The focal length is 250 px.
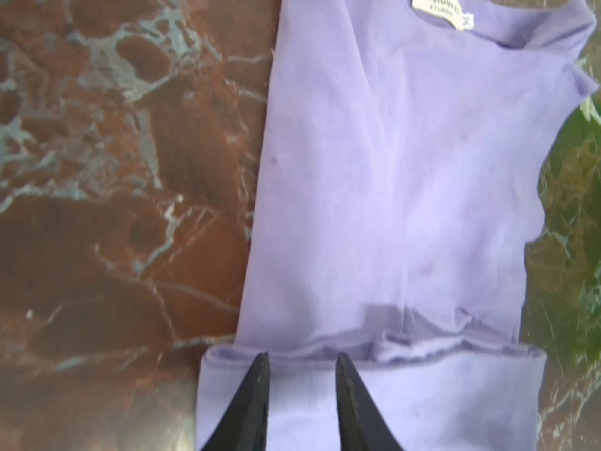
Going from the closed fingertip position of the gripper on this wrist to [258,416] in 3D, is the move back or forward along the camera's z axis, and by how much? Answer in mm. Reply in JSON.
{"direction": "back", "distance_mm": 20}

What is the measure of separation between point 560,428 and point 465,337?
0.492 ft

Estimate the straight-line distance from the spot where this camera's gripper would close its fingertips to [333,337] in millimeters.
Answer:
30

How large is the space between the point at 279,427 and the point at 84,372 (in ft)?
0.27

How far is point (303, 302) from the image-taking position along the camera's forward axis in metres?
0.12

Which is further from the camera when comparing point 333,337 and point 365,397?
point 333,337

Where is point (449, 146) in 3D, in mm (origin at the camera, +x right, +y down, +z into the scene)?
(84, -41, 141)

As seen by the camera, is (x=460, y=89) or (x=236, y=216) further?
(x=460, y=89)

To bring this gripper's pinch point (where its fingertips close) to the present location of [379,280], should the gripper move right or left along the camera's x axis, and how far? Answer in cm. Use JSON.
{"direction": "right", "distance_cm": 4.0}

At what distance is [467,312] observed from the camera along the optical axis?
148 mm

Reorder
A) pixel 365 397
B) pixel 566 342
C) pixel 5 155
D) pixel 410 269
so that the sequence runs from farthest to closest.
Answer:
pixel 566 342 → pixel 410 269 → pixel 5 155 → pixel 365 397

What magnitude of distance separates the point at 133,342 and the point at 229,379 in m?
0.04

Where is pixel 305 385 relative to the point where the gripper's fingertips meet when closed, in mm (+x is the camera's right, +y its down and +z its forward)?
(3, 14, 16)

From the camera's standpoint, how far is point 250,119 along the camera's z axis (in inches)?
4.77

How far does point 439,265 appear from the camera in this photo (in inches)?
5.45

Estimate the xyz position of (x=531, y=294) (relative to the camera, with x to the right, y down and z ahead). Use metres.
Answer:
(0.173, 0.048, 0.188)

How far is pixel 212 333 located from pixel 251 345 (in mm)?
18

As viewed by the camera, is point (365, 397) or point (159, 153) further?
point (159, 153)

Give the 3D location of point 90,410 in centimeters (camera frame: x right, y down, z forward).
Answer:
(-8.1, 6.7, 9.8)

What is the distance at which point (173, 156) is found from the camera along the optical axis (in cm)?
11.0

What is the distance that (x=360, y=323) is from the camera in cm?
12.4

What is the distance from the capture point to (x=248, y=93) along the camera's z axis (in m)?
0.12

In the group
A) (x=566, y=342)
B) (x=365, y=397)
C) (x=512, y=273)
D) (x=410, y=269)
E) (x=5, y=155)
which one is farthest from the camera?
(x=566, y=342)

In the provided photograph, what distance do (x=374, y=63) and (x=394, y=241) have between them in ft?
0.28

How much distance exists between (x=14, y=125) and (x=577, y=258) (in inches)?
14.31

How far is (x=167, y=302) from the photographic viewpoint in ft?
0.35

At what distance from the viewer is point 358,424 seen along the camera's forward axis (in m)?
0.06
